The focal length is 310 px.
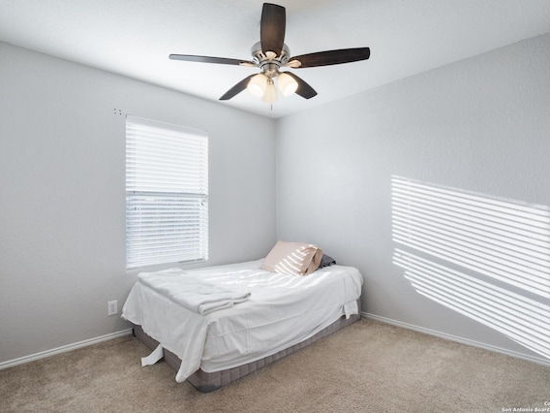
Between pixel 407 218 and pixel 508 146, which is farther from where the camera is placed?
pixel 407 218

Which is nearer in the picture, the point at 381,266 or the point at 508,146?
the point at 508,146

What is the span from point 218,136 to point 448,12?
8.25 ft

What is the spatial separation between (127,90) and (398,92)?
8.81 ft

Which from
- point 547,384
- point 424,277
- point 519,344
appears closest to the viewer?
point 547,384

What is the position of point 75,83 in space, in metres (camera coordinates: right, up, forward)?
(-1.74, 1.07, 2.69)

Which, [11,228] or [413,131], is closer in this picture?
[11,228]

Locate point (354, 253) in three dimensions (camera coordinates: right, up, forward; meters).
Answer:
(0.90, -0.53, 3.48)

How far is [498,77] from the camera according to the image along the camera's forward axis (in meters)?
2.53

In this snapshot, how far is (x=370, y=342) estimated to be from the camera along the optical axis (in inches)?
108

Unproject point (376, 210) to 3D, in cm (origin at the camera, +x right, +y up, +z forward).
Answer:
(108, -5, 331)

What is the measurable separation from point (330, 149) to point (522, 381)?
2686mm

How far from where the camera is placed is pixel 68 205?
8.61 ft

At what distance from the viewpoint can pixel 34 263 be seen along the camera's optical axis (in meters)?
2.46

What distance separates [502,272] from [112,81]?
149 inches

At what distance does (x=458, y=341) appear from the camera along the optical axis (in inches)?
107

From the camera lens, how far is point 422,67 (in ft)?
9.38

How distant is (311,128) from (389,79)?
3.65ft

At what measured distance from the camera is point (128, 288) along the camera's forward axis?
2950mm

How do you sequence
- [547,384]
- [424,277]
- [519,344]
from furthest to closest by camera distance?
[424,277], [519,344], [547,384]

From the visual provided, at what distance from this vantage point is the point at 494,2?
1982 millimetres

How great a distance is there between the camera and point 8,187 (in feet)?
7.75

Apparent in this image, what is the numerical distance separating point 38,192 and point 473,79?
375 cm
